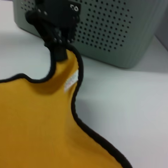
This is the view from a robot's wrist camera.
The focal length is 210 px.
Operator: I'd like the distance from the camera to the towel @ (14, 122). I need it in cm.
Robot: Close to 29.9 centimeters.
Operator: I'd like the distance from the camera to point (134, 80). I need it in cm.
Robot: Close to 44.7 centimeters.
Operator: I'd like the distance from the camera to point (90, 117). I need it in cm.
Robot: Close to 34.0 centimeters.
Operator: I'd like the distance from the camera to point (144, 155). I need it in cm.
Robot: Close to 30.9 centimeters.
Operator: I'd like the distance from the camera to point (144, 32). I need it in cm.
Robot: Close to 41.7 centimeters.
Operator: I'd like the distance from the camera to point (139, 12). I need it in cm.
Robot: Close to 39.3 centimeters.
